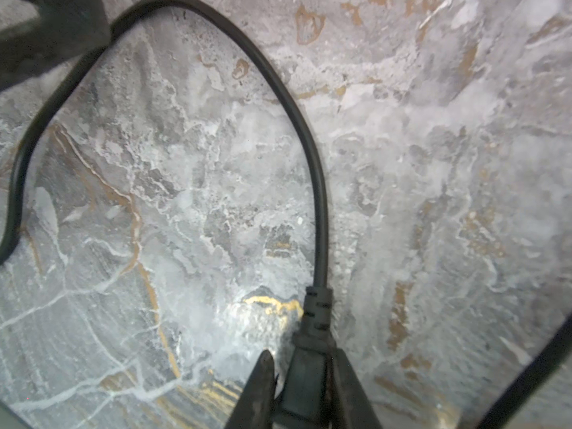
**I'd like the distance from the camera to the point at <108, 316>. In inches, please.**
Depth: 5.1 inches.

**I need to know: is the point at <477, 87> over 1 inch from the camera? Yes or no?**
Yes

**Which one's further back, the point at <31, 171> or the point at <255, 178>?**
The point at <31, 171>, I'd say.

